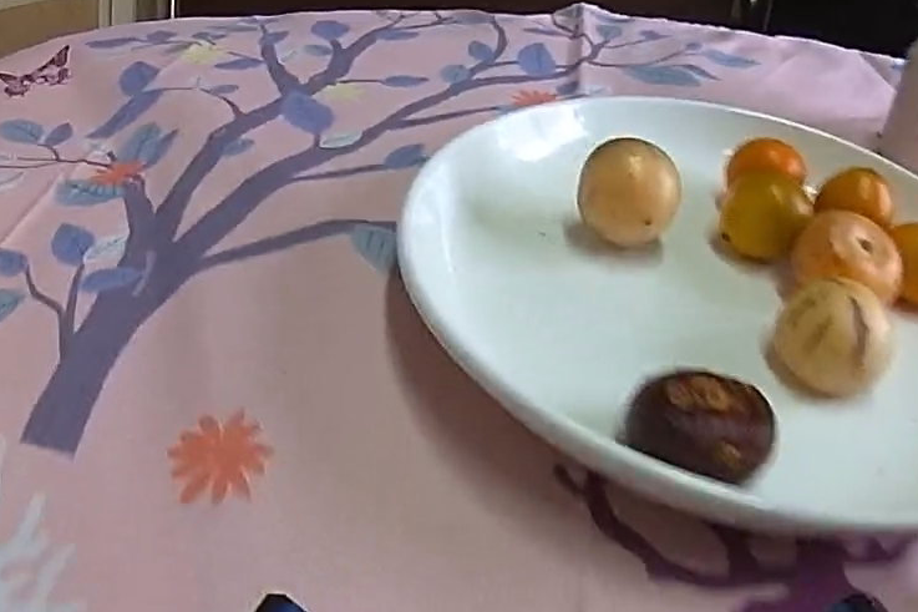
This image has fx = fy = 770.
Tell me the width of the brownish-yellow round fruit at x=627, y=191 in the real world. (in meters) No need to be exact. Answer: 0.04
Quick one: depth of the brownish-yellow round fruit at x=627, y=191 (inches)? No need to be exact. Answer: 11
